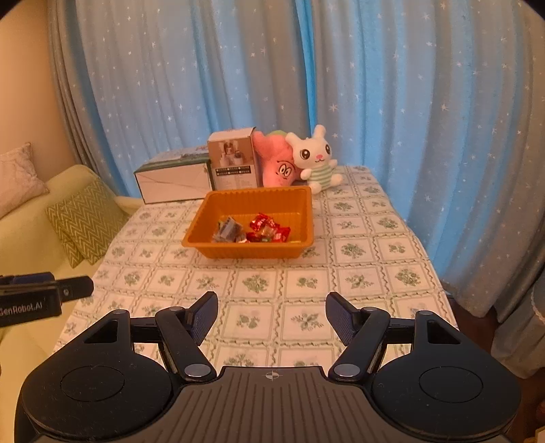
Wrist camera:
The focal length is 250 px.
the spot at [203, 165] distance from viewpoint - 73 cm
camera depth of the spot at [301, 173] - 72 cm
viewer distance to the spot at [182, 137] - 106 cm
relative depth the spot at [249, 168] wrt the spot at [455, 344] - 68 cm
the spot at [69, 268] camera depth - 109 cm
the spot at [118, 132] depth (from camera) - 118 cm
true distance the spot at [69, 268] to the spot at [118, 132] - 82 cm
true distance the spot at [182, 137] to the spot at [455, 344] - 121 cm
